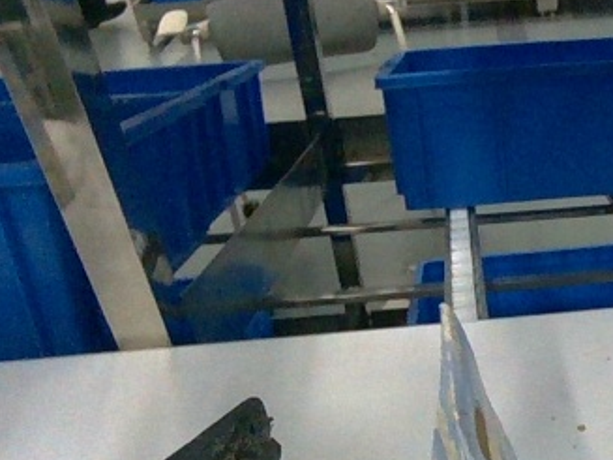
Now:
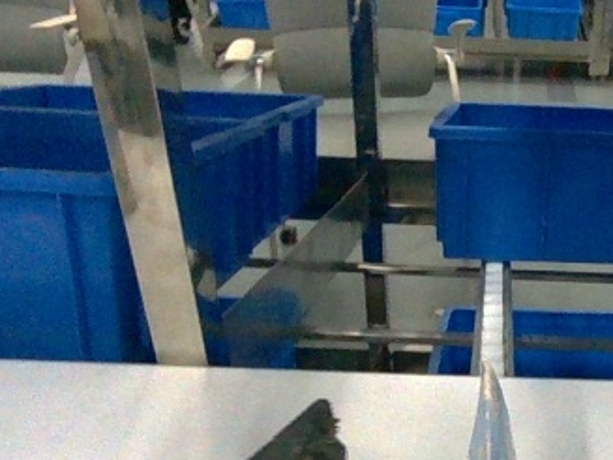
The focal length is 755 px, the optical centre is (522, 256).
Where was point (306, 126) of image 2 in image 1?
[249, 93]
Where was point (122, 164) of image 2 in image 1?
[50, 151]
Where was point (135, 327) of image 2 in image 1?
[92, 315]
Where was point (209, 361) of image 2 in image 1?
[172, 342]
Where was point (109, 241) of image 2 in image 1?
[51, 231]
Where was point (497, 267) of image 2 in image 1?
[461, 213]
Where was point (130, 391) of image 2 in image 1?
[89, 382]
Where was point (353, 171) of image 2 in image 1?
[304, 134]
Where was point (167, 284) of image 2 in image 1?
[117, 269]
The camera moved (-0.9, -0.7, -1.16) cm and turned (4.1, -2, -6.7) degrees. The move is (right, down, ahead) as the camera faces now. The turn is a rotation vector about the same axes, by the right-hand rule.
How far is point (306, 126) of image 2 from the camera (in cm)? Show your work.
In image 1: (249, 93)
Lens distortion: small
With the camera's turn undone = (249, 93) rotated by (-4.1, 2, 6.7) degrees = (299, 122)
Disparity in x = 299 - 306 = -7 px, too small to triangulate
Estimated depth: about 114.0 cm
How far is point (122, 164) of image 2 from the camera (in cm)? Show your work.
In image 1: (50, 151)
Lens distortion: too large to triangulate
Estimated depth: about 46.6 cm
